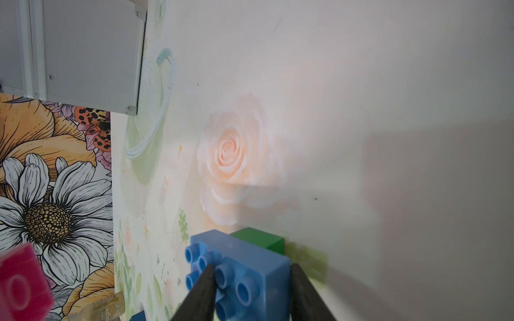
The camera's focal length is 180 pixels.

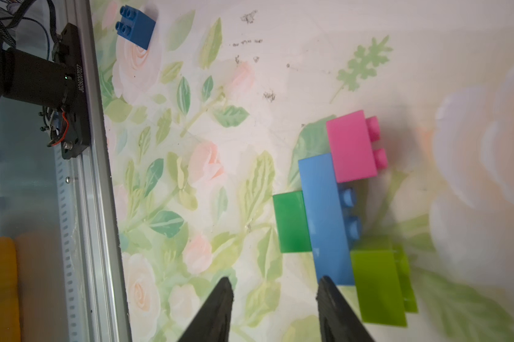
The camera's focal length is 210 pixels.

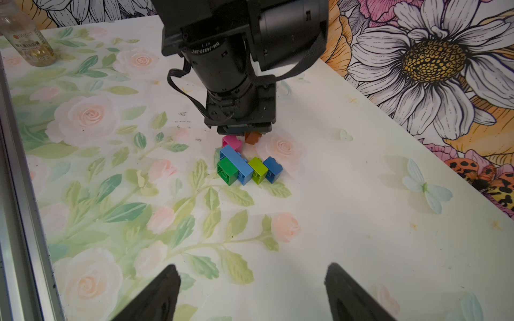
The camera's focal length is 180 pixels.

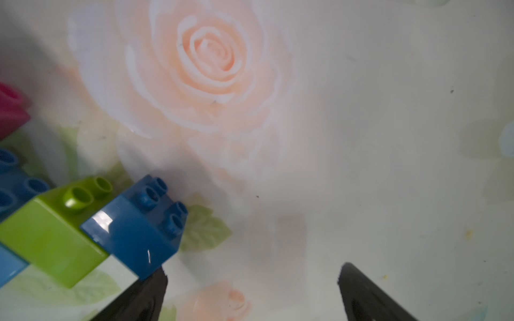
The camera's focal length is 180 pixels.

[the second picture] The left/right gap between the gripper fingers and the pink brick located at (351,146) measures 4.1 cm right.
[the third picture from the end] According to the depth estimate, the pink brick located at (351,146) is 11.2 cm from the camera.
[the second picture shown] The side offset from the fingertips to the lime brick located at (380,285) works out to 5.3 cm right.
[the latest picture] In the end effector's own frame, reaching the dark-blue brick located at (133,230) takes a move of 5.0 cm left, 3.3 cm up and 0.7 cm back.
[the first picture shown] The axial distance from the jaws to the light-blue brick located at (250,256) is 0.6 cm.
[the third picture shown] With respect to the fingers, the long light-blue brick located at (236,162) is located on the left.
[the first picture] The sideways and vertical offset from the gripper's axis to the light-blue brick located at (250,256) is 0.2 cm left and 0.3 cm up.
